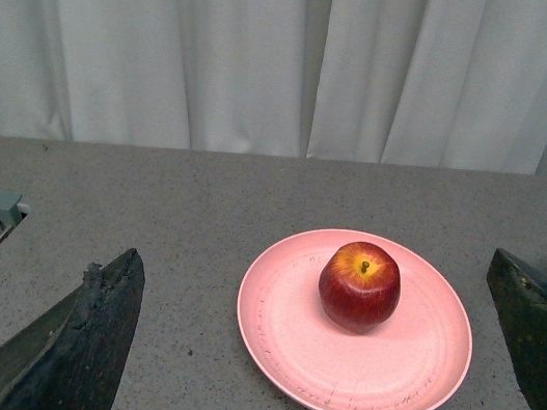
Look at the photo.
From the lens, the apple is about 38.4 centimetres away.
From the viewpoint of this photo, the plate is 37.8 centimetres away.
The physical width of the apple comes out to 7.5 centimetres.
